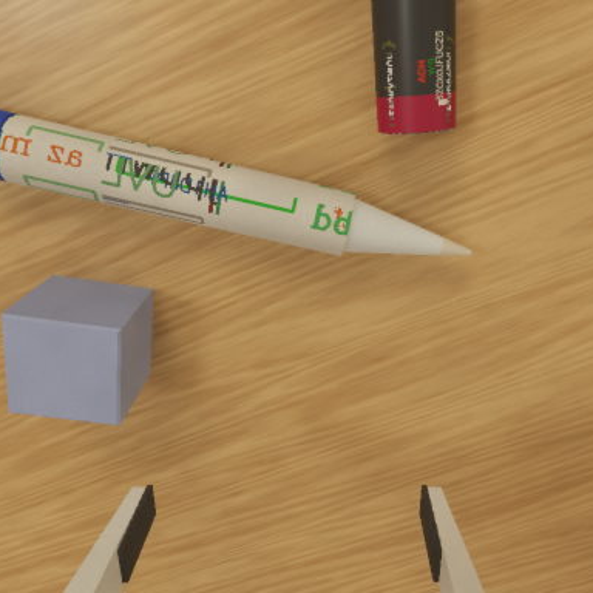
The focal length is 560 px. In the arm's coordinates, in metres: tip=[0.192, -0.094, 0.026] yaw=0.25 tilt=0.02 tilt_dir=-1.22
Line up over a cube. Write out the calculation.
Cube: at (77, 349)
Spot straight below the gripper: (300, 373)
Offset right in the image ≈ -0.059 m
Offset up in the image ≈ 0.024 m
Image right, in the arm's axes = (cos(yaw), sin(yaw)) = (cos(0.25), sin(0.25)) = (0.969, 0.247)
Image up, in the arm's axes = (-sin(yaw), cos(yaw)) = (-0.247, 0.969)
Move = offset right * image right + offset up * image up = -0.059 * (0.969, 0.247) + 0.024 * (-0.247, 0.969) = (-0.063, 0.009) m
Target = tip + move = (0.192, -0.094) + (-0.063, 0.009) = (0.129, -0.085) m
Length of the move = sqrt((-0.063)^2 + 0.009^2) = 0.064 m
Lined up before the move (within 0.02 m)? 0.064 >= 0.02, so no
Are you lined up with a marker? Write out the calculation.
Marker: at (176, 186)
Spot straight below the gripper: (300, 373)
Offset right in the image ≈ -0.031 m
Offset up in the image ≈ 0.067 m
Image right, in the arm's axes = (cos(yaw), sin(yaw)) = (cos(0.25), sin(0.25)) = (0.969, 0.247)
Image up, in the arm's axes = (-sin(yaw), cos(yaw)) = (-0.247, 0.969)
Move = offset right * image right + offset up * image up = -0.031 * (0.969, 0.247) + 0.067 * (-0.247, 0.969) = (-0.047, 0.057) m
Target = tip + move = (0.192, -0.094) + (-0.047, 0.057) = (0.145, -0.037) m
Length of the move = sqrt((-0.047)^2 + 0.057^2) = 0.074 m
Lined up (within 0.02 m)? 0.074 >= 0.02, so no
